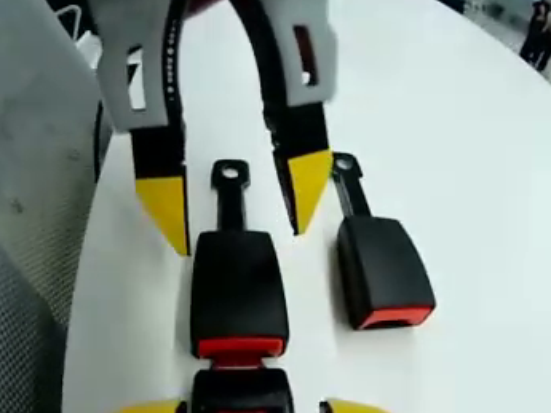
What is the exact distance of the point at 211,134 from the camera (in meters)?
0.295

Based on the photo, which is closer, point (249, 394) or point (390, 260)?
point (249, 394)

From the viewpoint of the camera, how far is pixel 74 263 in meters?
0.219

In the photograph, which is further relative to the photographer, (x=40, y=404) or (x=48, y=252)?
(x=48, y=252)

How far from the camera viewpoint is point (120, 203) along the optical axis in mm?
231

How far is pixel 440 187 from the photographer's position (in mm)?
300

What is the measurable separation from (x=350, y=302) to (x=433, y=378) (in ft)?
0.254

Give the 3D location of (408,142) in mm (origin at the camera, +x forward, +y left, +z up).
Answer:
(338, -141, 71)

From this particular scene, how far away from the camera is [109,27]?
105 millimetres

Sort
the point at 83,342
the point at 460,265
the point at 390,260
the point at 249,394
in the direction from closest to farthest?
the point at 249,394
the point at 83,342
the point at 390,260
the point at 460,265

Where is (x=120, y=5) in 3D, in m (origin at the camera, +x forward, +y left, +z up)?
(0.102, 0.054, 0.079)

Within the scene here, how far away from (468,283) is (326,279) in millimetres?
123

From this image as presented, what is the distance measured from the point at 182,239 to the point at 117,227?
0.302ft

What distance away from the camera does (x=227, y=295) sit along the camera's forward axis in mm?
164

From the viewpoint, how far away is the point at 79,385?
144mm

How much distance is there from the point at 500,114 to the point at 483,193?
0.281 meters

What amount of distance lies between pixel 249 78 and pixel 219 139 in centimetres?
12.4

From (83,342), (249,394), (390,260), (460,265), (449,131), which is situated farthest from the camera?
(449,131)

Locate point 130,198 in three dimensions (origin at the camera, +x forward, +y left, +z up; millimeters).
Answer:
(236, 107, 8)

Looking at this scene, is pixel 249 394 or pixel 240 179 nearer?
pixel 249 394

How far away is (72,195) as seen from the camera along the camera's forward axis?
23.6 centimetres

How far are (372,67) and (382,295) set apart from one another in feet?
1.275

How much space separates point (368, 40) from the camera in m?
0.546
